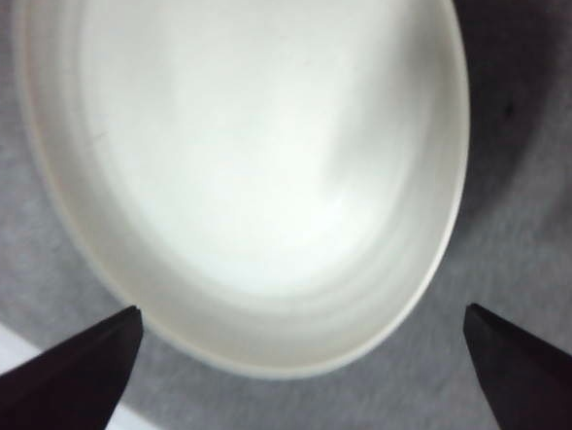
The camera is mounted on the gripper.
Find the depth of the white plate @ 257,157.
Roughly 189 mm.
What's the depth to the point at 409,425?
The point at 409,425 sits about 202 mm away.
Guess how far the point at 509,394 is from the lens.
I'd say 98 mm.
Tell me the distance from the camera to the point at 423,47.
Close to 146 mm.
How far into the scene is the point at 178,207, counting from the camera?
Its depth is about 216 mm.
